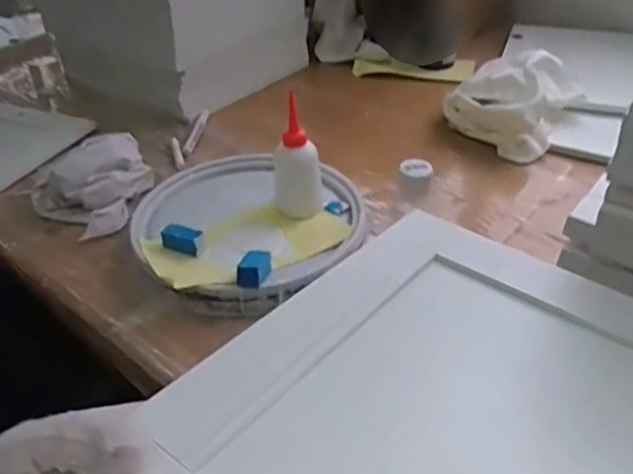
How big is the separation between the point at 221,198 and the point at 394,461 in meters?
0.53

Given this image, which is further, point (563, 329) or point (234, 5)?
point (234, 5)

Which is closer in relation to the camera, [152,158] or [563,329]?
[563,329]

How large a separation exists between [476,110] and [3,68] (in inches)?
38.58

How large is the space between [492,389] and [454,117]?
65.3cm

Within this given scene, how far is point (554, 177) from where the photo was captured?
0.87 metres

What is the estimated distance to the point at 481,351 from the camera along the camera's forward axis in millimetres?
389

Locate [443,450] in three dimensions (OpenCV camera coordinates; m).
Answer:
(0.083, 0.139, 0.385)

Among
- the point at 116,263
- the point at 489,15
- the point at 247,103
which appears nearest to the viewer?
the point at 116,263

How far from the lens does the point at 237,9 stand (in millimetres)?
1007

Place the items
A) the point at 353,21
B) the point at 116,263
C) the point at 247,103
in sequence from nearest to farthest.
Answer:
the point at 116,263 < the point at 247,103 < the point at 353,21

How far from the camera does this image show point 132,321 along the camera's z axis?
0.65 meters

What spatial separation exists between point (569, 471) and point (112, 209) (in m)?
0.63

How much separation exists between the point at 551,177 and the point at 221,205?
1.595 ft

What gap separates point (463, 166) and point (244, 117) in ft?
1.30

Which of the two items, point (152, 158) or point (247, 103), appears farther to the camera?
point (247, 103)

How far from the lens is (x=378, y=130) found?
1.18m

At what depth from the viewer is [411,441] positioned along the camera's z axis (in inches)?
15.14

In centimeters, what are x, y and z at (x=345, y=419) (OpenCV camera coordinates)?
(1.8, 11.6, 37.7)

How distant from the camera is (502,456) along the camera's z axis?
0.38 meters

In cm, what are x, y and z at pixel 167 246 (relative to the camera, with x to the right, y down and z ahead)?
(-17.6, 1.1, 70.4)

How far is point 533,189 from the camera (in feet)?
2.85

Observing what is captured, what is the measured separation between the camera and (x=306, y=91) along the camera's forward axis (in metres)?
1.16
